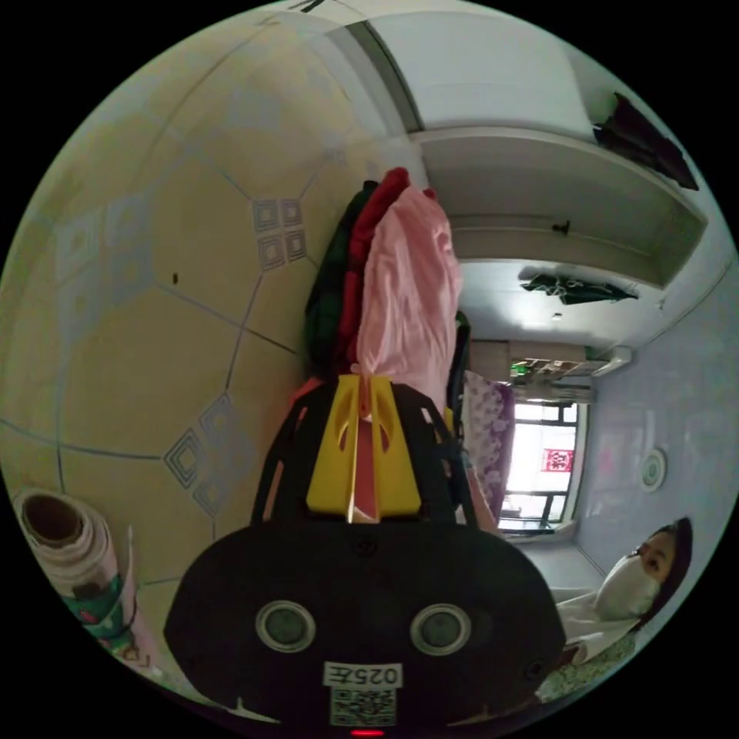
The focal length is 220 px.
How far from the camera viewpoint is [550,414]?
3.483 metres

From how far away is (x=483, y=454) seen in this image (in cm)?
144.7

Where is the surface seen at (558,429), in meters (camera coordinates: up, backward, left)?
(-1.052, -3.353, -3.789)

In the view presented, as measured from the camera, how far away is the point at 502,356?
2.867 meters

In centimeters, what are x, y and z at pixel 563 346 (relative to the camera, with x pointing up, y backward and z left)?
(47.6, -248.4, -287.8)

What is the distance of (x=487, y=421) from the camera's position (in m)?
1.526

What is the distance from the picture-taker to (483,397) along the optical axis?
158.7 cm

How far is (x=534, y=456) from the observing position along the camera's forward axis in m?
3.454

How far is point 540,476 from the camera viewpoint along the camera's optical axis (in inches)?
130.32

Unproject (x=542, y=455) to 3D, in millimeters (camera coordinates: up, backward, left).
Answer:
(-1552, -3398, -3431)

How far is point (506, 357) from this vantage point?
111.89 inches

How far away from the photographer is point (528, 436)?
357.1 centimetres
